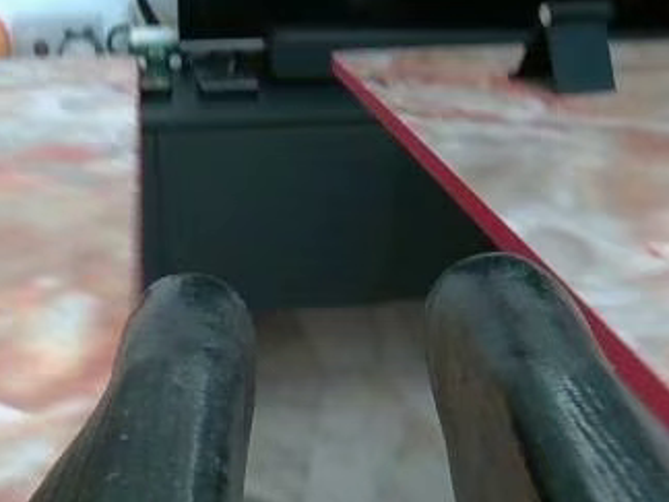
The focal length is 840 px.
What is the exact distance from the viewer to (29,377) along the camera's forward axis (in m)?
0.335

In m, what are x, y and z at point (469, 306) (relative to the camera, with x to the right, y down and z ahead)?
(0.015, 0.006, 0.096)

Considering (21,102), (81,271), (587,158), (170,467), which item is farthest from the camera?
(21,102)

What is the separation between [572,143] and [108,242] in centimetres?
37.0

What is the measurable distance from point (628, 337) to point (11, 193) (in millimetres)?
376

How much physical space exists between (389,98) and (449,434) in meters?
0.699

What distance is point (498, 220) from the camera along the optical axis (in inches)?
20.13

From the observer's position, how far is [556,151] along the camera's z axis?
62.9 cm

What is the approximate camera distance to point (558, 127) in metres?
0.693

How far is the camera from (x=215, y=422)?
7.0 centimetres

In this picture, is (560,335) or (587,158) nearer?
(560,335)

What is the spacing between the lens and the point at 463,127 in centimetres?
69.2

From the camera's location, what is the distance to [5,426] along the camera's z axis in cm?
30.6

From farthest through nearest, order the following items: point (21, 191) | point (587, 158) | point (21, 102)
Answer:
point (21, 102)
point (587, 158)
point (21, 191)

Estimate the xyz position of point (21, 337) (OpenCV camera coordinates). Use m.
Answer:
(-0.140, 0.039, 0.364)

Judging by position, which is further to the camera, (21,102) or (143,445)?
(21,102)

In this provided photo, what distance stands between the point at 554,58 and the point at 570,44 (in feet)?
0.067

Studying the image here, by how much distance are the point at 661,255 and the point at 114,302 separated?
29.2 cm

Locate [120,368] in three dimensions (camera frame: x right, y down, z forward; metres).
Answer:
(-0.021, 0.012, 0.081)

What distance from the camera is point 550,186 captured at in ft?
1.833

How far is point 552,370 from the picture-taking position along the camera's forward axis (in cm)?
7.6

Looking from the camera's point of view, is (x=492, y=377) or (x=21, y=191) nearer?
(x=492, y=377)
